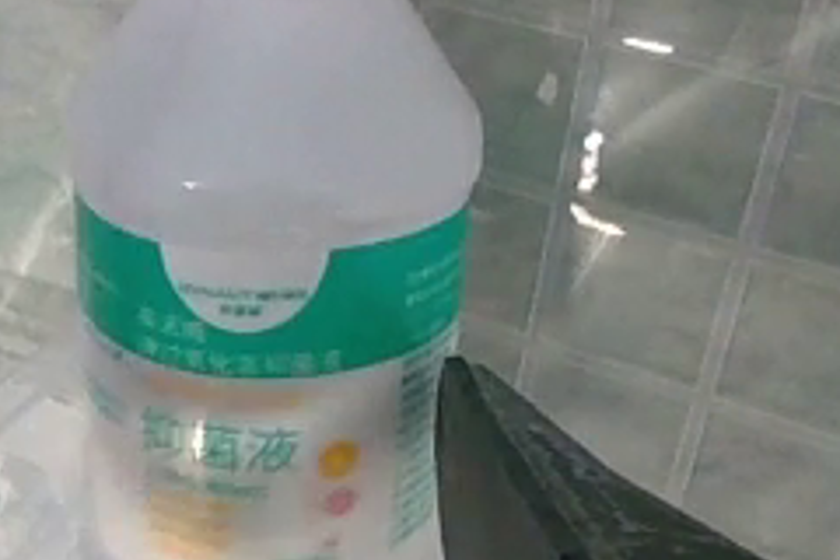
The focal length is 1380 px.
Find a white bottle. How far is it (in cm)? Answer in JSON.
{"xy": [274, 124], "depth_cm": 12.9}
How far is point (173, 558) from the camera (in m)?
0.147
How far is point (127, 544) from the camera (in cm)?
15.1
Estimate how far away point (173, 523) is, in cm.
14.5
